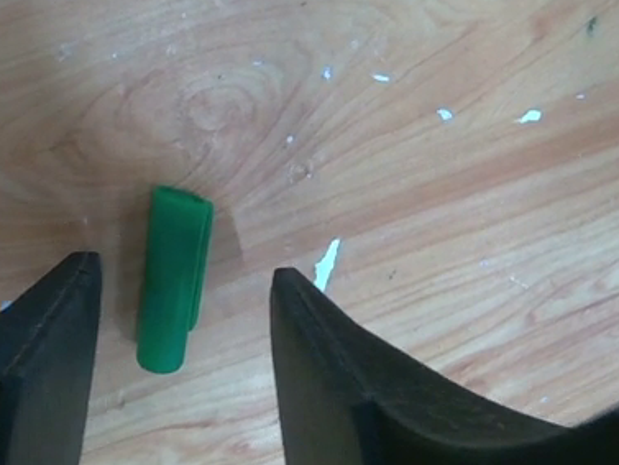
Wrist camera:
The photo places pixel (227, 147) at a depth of 15.0 centimeters.
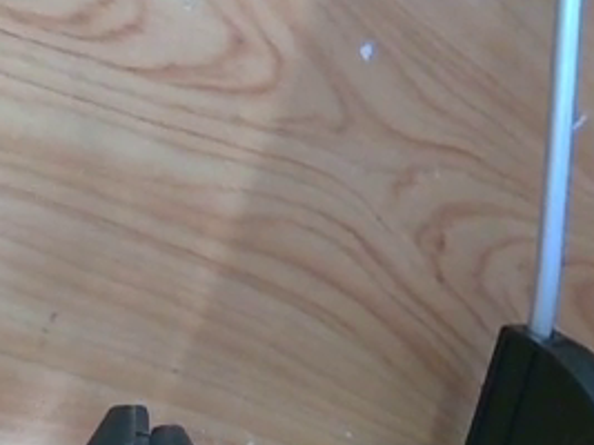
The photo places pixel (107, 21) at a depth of 15.3 centimeters.
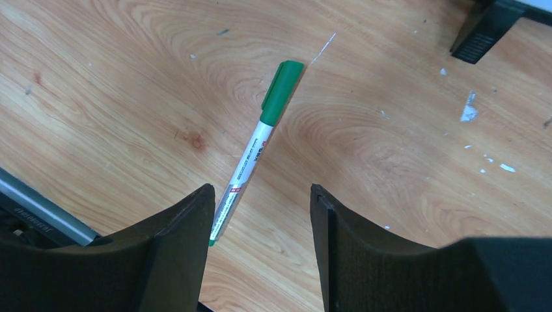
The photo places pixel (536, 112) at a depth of 15.7 centimeters.
